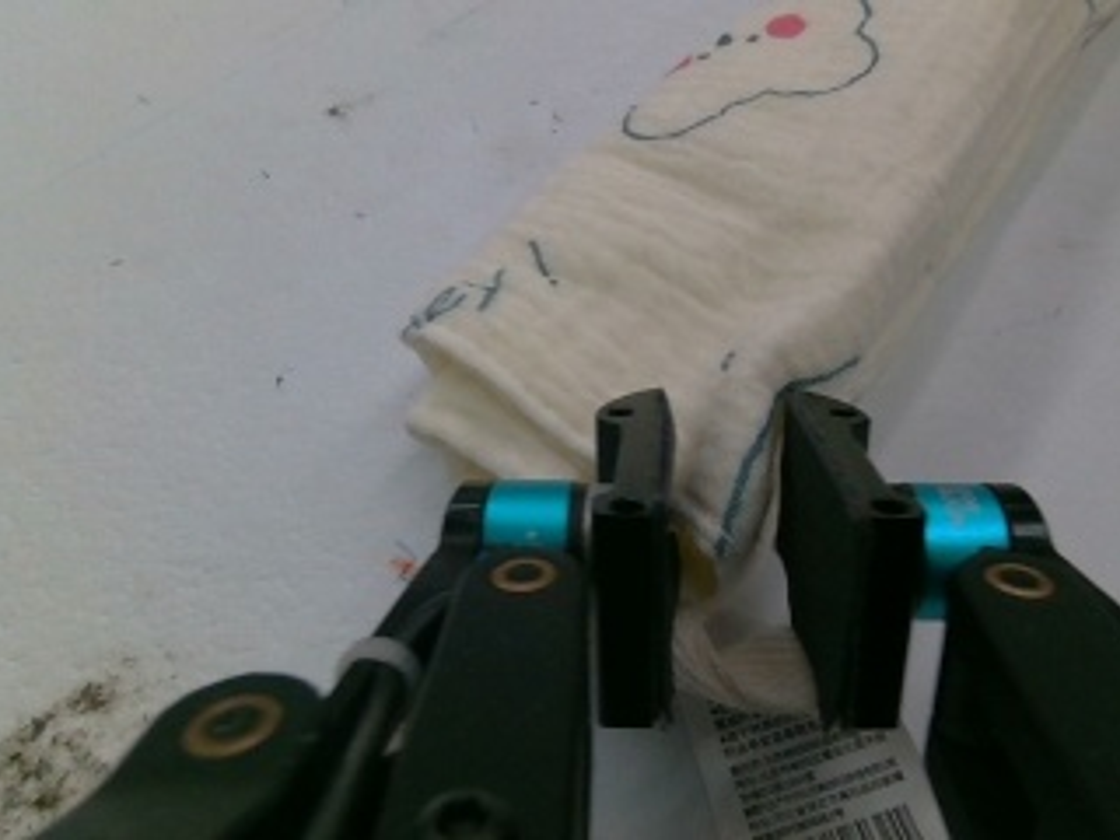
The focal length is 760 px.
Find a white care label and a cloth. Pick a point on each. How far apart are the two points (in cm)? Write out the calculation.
White care label: pixel (806, 782), depth ≈ 10.5 cm
Cloth: pixel (719, 260), depth ≈ 12.0 cm
Gap across the image ≈ 7.6 cm
Depth gap = 12.0 - 10.5 = 1.5 cm
Straight-line distance = √(gap across the image² + depth gap²) = √(7.6² + 1.5²) = 7.7 cm
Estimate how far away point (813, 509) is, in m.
0.09
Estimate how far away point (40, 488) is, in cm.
13.8
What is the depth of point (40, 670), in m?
0.12
